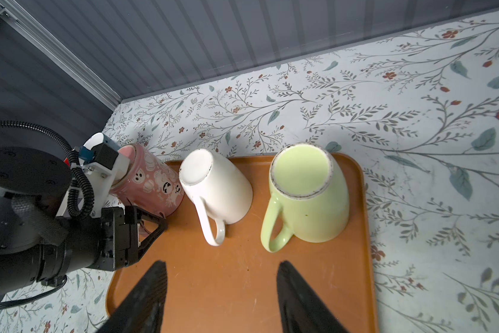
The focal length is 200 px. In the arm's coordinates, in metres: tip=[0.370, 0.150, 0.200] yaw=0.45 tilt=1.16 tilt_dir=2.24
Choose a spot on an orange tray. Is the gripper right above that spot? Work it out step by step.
Orange tray: at (221, 303)
Where the gripper would land: (296, 301)
Offset right in the image ≈ -0.095 m
Offset up in the image ≈ -0.001 m
Image right, in the arm's axes = (cos(yaw), sin(yaw)) = (cos(0.45), sin(0.45)) = (0.900, 0.435)
Image up, in the arm's axes = (-sin(yaw), cos(yaw)) = (-0.435, 0.900)
Move = offset right × image right + offset up × image up = -0.095 × (0.900, 0.435) + (-0.001) × (-0.435, 0.900) = (-0.085, -0.042) m
Goal = tip + move = (0.370, 0.150) + (-0.085, -0.042) = (0.285, 0.108) m
Distance to move = √((-0.085)² + (-0.042)²) = 0.095 m
Lined up (within 0.02 m)? 0.095 ≥ 0.02, so no
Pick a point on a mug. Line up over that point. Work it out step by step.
Mug: at (217, 188)
Where the gripper would land: (296, 301)
Offset right in the image ≈ -0.059 m
Offset up in the image ≈ 0.107 m
Image right, in the arm's axes = (cos(yaw), sin(yaw)) = (cos(0.45), sin(0.45)) = (0.900, 0.435)
Image up, in the arm's axes = (-sin(yaw), cos(yaw)) = (-0.435, 0.900)
Move = offset right × image right + offset up × image up = -0.059 × (0.900, 0.435) + 0.107 × (-0.435, 0.900) = (-0.100, 0.071) m
Goal = tip + move = (0.370, 0.150) + (-0.100, 0.071) = (0.270, 0.221) m
Distance to move = √((-0.100)² + 0.071²) = 0.123 m
Lined up before the move (within 0.02 m)? 0.123 ≥ 0.02, so no
